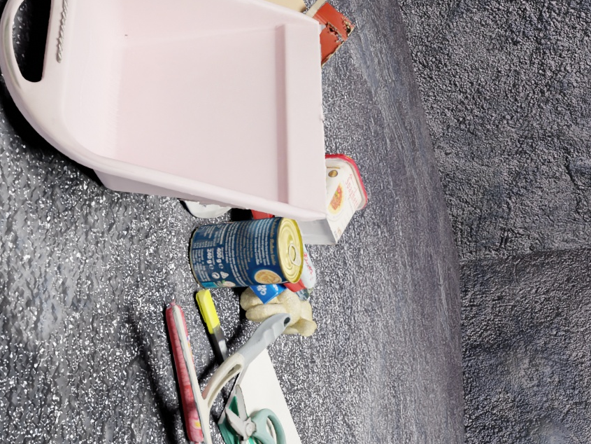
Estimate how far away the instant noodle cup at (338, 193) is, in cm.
103.8
